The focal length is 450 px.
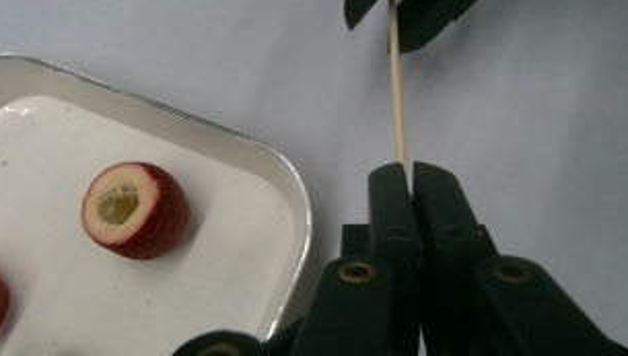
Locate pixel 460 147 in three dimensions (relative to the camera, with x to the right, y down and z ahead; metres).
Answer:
(0.051, -0.011, 0.151)

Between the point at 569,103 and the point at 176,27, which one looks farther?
the point at 176,27

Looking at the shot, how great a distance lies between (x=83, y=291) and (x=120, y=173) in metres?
0.045

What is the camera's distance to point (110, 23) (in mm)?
194

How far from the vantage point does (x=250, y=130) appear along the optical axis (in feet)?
0.553

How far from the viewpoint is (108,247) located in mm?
143

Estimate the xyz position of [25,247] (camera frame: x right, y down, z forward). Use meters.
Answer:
(-0.101, 0.025, 0.169)

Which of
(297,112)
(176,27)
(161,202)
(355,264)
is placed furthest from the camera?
(176,27)

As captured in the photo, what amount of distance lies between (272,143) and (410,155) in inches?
1.97

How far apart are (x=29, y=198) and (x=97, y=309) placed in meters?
0.051

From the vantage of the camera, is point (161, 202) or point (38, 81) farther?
point (38, 81)

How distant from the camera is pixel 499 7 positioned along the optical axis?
0.534 feet

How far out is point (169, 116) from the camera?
0.156 m

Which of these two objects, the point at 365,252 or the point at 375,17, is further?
the point at 375,17

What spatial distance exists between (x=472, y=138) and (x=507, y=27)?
1.84 inches

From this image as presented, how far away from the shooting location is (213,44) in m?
0.182

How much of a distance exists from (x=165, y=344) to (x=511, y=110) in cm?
14.1

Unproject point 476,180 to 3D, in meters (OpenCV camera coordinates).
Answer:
(0.055, 0.001, 0.147)

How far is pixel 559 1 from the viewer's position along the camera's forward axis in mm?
159

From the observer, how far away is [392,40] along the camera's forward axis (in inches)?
5.54

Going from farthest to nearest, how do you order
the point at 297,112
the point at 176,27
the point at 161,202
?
the point at 176,27
the point at 297,112
the point at 161,202

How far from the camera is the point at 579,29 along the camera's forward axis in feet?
0.505
